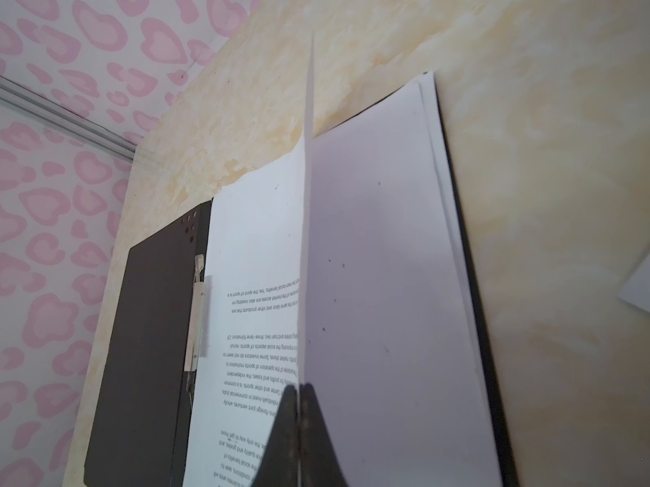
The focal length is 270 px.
Measured from the camera, the farther of the spot at (419, 159) and the top sheet located at (255, 337) is the top sheet located at (255, 337).
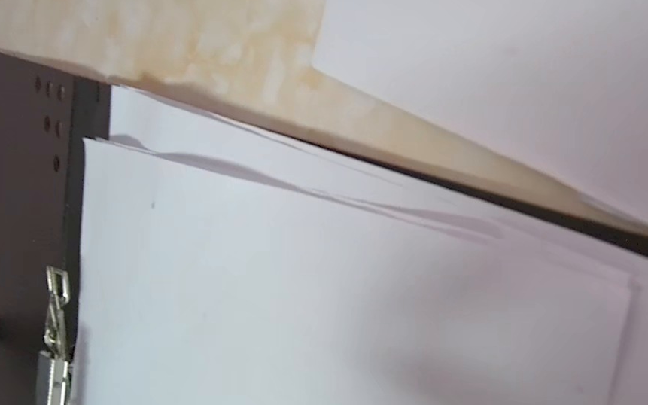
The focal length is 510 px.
Measured from the camera, the farther of the spot at (112, 256) and the spot at (366, 144) is the spot at (112, 256).
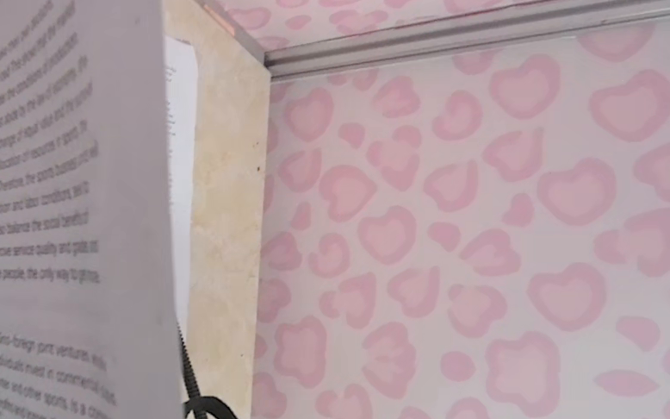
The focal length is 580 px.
Measured from the camera, the farther of the printed sheet located at (20, 188) and the spot at (206, 183) is the spot at (206, 183).
